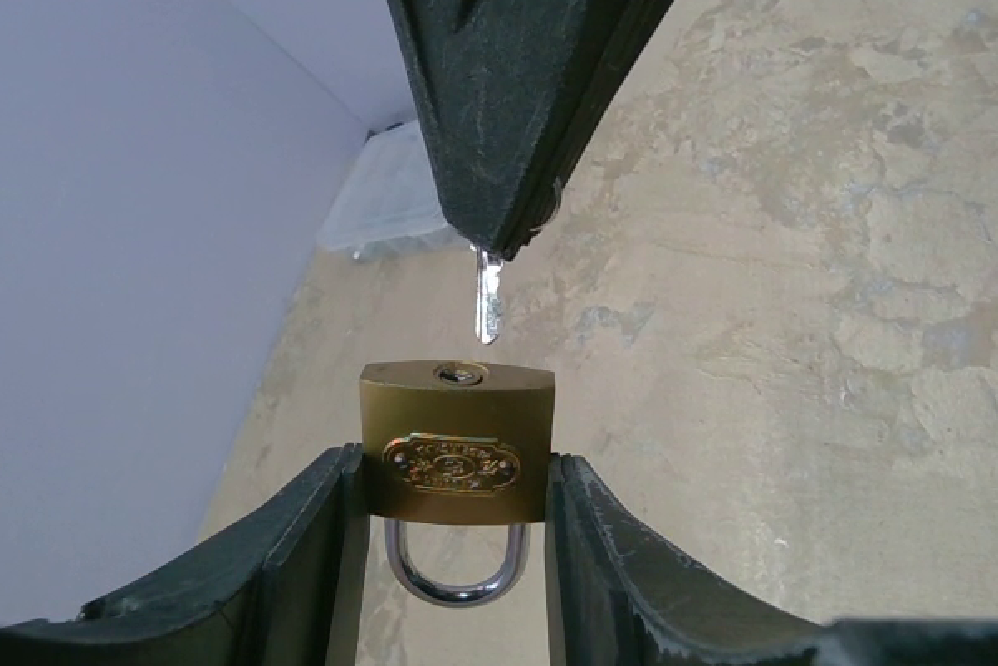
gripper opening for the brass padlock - 3.5 cm
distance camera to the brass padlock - 13.0 cm
